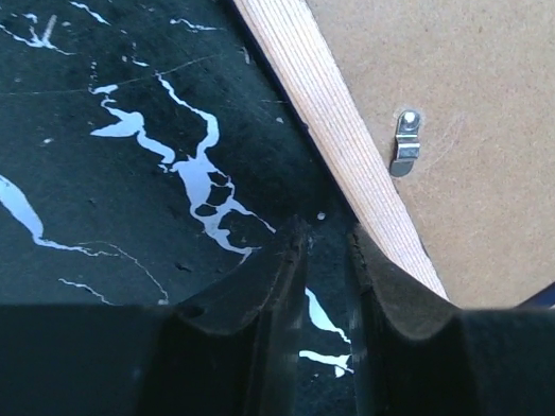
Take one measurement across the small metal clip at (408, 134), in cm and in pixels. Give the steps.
Actual size ≈ 2.2 cm
Edges: (401, 175), (413, 111)
Size in the image = sqrt((413 - 401)^2 + (175 - 111)^2) = 65 px
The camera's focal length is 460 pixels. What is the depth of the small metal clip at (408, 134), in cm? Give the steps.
Depth = focal length * actual size / size in the image = 460 * 2.2 / 65 = 15.6 cm
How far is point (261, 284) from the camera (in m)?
0.090
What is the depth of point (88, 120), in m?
0.121
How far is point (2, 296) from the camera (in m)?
0.136
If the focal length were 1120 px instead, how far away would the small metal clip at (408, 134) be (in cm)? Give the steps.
Depth = focal length * actual size / size in the image = 1120 * 2.2 / 65 = 37.9 cm
